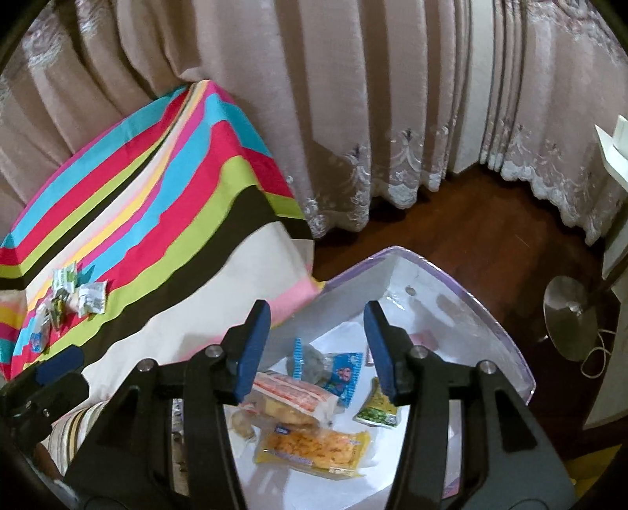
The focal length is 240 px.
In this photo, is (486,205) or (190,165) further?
(486,205)

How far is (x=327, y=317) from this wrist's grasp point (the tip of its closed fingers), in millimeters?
176

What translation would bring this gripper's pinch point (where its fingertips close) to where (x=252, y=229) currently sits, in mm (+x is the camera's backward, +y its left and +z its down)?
(-91, 62, -50)

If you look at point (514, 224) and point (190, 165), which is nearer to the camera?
point (190, 165)

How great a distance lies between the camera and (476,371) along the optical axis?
0.061 m

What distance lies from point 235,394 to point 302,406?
188mm

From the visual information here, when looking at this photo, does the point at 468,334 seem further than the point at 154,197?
No

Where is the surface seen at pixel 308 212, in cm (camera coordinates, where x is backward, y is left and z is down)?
(-81.6, 3.2, -10.7)

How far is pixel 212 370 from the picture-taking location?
6.6cm

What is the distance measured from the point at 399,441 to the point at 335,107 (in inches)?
28.29

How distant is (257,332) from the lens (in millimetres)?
92

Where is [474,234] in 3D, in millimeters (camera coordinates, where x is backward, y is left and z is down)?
(-960, -728, -47)

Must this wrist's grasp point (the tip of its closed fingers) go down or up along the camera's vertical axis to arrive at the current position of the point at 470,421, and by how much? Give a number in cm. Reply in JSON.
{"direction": "down", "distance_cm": 1.8}

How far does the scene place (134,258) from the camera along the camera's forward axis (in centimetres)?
27.5

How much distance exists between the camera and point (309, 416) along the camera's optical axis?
0.205 m

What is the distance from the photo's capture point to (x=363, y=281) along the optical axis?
0.278 m

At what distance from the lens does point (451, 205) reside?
1.083 metres

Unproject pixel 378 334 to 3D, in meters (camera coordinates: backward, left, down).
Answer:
(-0.089, -0.024, 0.036)

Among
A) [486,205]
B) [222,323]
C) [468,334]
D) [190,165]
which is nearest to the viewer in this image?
[222,323]

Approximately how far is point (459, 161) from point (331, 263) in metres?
0.891

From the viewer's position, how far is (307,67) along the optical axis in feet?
1.589

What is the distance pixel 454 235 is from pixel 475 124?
619mm

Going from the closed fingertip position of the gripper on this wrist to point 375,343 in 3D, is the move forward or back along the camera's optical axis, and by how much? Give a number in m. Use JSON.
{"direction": "back", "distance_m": 0.038}

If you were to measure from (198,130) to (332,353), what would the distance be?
1.179 feet

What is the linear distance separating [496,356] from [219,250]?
316mm

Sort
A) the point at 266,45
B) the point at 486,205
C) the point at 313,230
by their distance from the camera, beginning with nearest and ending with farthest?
the point at 266,45, the point at 313,230, the point at 486,205

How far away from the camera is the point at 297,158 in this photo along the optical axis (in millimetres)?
658
